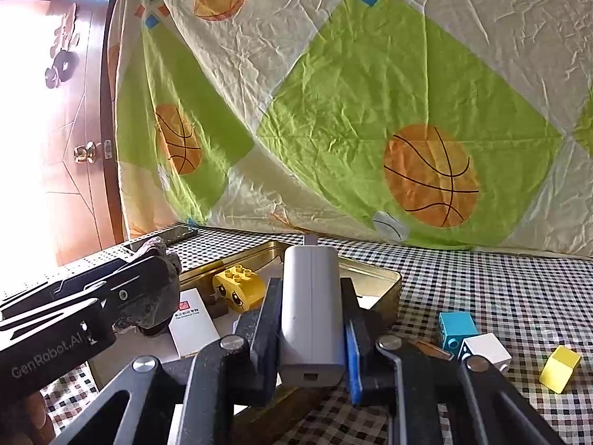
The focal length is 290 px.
1. Edge to edge, how wide is the upright grey-white charger block?
a. 4.0 cm
b. 2.0 cm
b
2. farther from camera: the small white box or the upright grey-white charger block?
a. the upright grey-white charger block
b. the small white box
b
3. Depth to the blue brick, please.
a. 36.4 cm
b. 8.1 cm
c. 22.1 cm
d. 13.4 cm
c
